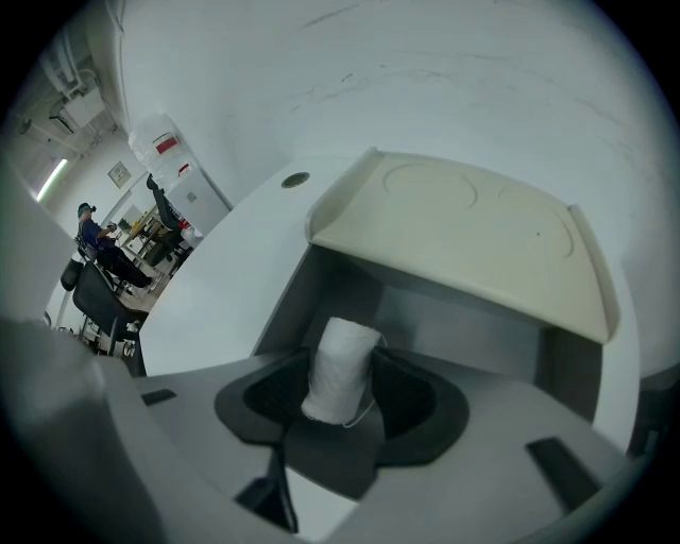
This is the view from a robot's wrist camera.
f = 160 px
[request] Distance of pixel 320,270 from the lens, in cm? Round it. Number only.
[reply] 13
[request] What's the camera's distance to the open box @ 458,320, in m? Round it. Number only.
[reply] 0.11
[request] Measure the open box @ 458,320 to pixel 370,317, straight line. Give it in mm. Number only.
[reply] 75
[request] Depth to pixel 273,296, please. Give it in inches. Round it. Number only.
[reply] 7
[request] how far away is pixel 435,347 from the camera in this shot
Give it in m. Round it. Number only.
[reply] 0.11
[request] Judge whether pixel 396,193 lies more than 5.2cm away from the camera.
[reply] yep
